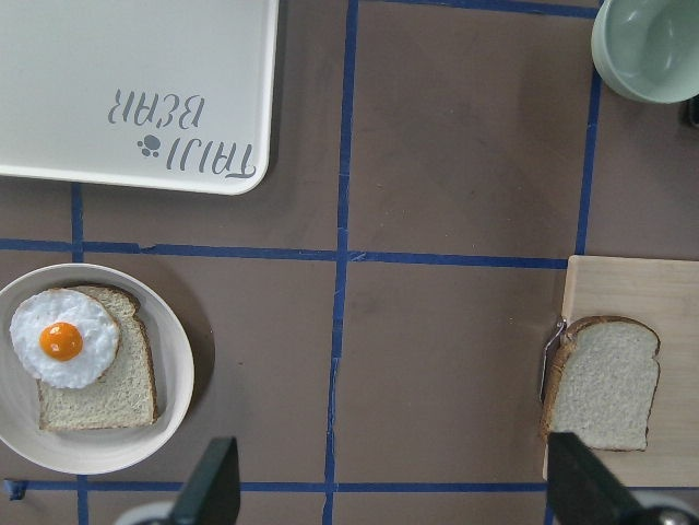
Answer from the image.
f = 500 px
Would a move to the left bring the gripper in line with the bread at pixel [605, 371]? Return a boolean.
False
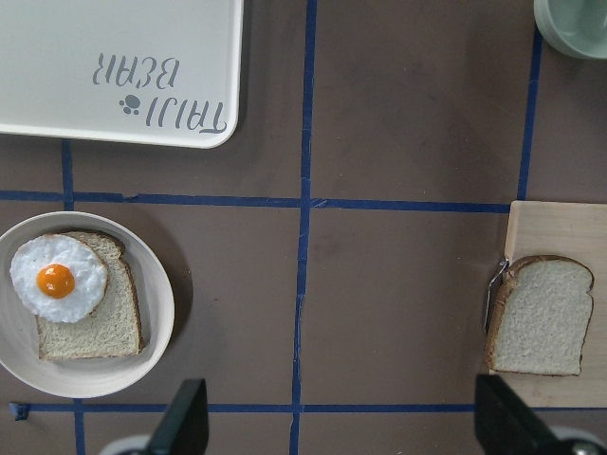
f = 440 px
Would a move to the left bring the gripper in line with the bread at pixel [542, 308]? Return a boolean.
False
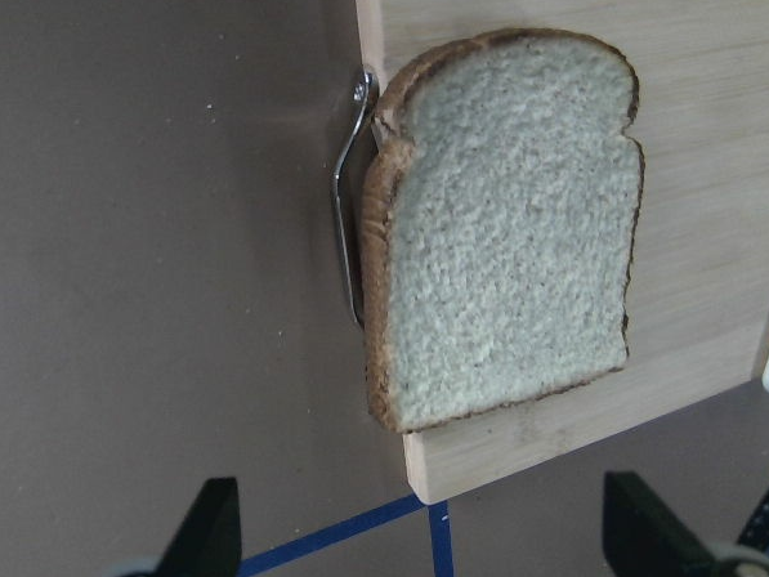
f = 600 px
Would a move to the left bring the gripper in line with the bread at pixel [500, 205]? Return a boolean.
False
